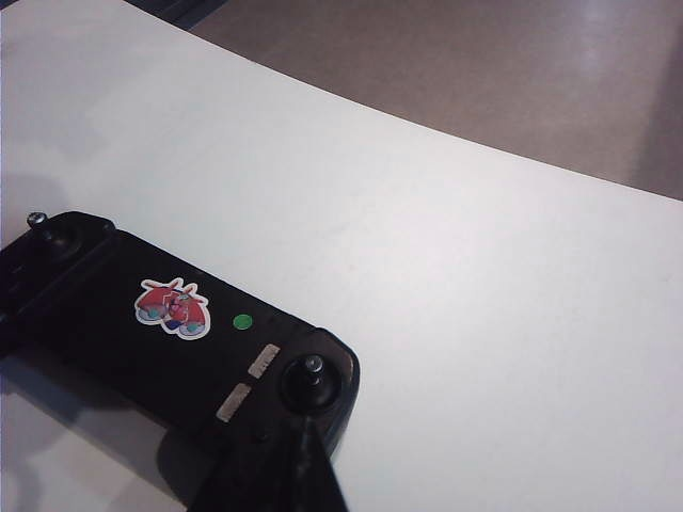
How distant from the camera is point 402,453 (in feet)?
0.833

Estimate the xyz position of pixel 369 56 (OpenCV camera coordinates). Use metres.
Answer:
(0.078, -0.701, 1.720)

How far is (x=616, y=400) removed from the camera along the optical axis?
0.272m

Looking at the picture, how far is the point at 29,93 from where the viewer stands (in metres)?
0.408

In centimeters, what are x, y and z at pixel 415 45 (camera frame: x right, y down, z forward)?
(24.6, -75.6, 176.0)

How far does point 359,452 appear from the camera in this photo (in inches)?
9.98

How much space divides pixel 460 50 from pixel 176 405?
178.3 cm

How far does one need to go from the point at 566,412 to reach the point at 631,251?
0.131 meters

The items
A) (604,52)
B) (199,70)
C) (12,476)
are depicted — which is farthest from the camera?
(604,52)

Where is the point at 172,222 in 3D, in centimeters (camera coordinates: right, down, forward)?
(-12.1, -2.2, 33.6)

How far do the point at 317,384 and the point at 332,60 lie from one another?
5.394 feet

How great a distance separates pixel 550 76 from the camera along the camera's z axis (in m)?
1.673

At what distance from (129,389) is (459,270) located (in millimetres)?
205

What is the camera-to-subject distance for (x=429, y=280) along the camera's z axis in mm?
315

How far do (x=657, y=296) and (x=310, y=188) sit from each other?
242mm

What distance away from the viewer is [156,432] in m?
0.257

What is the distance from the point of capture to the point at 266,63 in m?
1.683

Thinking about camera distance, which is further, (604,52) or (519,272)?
(604,52)

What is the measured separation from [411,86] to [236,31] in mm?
689

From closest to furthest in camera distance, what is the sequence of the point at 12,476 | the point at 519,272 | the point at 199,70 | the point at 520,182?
the point at 12,476 < the point at 519,272 < the point at 520,182 < the point at 199,70

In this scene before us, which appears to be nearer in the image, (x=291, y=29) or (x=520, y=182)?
(x=520, y=182)

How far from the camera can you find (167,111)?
1.311 feet
